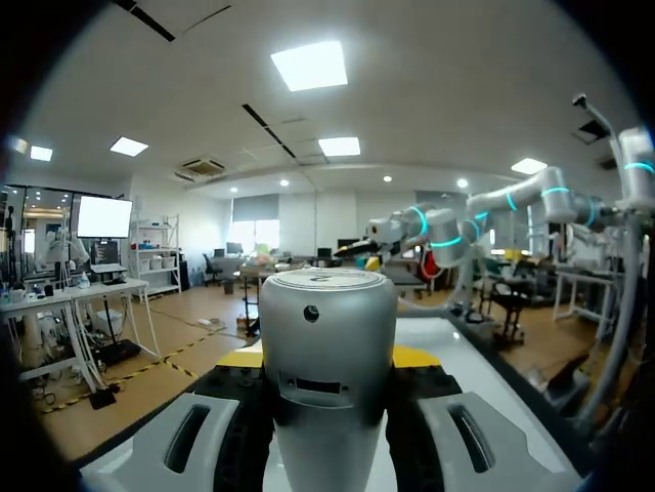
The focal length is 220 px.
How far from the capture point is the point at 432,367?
0.074 metres

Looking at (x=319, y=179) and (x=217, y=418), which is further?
(x=319, y=179)

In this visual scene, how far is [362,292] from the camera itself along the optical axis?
0.071 meters

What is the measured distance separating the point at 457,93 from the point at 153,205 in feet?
18.364

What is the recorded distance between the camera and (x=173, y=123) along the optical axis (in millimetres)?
1837

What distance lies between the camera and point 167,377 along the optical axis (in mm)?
1147

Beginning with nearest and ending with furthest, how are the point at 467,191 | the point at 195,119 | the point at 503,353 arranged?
the point at 503,353
the point at 195,119
the point at 467,191

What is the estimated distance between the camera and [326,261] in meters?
4.999

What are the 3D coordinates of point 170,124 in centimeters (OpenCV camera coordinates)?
(-209.7, -166.9, 183.6)

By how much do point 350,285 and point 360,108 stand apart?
2.712m

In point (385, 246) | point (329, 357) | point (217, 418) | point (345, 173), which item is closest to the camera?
point (217, 418)

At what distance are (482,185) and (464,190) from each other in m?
0.581

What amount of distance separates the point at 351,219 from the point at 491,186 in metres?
3.687

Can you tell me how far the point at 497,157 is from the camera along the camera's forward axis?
2.749m

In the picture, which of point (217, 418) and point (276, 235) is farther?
point (276, 235)

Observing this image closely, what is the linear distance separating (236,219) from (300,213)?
1.723 m

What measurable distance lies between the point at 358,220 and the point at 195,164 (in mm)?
3807

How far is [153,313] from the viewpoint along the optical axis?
2.445 m

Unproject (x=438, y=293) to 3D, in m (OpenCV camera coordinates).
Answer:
(2.329, 0.880, 4.314)

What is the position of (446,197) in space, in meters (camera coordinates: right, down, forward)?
(2.837, -1.396, 4.735)

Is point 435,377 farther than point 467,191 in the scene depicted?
No

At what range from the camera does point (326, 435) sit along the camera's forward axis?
0.065m

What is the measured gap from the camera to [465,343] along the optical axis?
0.491m
